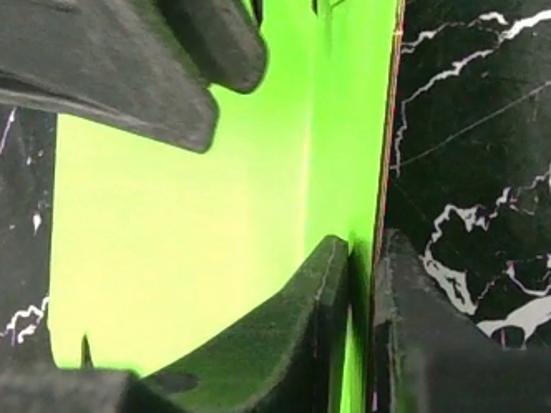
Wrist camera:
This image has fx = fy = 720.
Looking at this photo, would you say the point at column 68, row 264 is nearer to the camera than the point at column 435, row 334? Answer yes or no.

no

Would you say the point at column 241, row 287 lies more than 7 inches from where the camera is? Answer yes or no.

yes

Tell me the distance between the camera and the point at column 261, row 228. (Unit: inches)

9.3 inches

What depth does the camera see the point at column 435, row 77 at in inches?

7.6 inches

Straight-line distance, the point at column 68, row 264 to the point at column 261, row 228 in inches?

4.0 inches

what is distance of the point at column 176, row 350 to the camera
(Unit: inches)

10.5 inches

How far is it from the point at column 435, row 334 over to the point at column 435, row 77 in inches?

4.7 inches

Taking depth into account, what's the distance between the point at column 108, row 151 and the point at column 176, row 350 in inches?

3.1 inches

